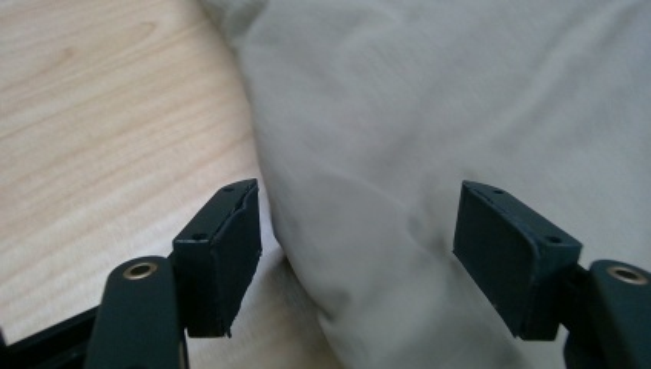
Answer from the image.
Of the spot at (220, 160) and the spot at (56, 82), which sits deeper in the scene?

The spot at (56, 82)

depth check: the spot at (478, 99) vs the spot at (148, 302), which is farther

The spot at (478, 99)

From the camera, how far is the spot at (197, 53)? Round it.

Approximately 17 centimeters

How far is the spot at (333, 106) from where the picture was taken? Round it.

Approximately 13 centimeters

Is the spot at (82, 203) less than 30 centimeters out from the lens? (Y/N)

Y

